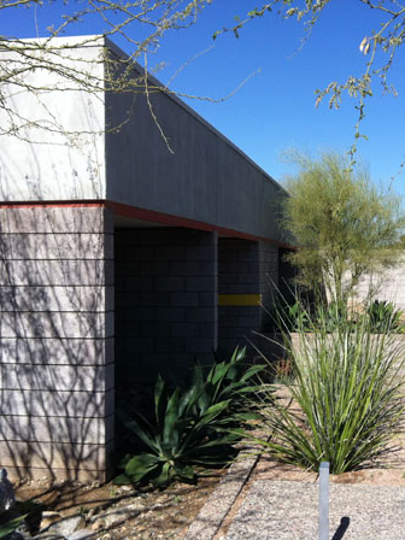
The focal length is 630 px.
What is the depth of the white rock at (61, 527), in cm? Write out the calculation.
Edge pixels: (44, 533), (83, 516)
Actual size ≈ 34.3 cm
Size in the image = √((83 − 44)² + (533 − 516)²) = 43 px
Depth = focal length × actual size / size in the image = 630 × 34.3 / 43 = 502.5 cm
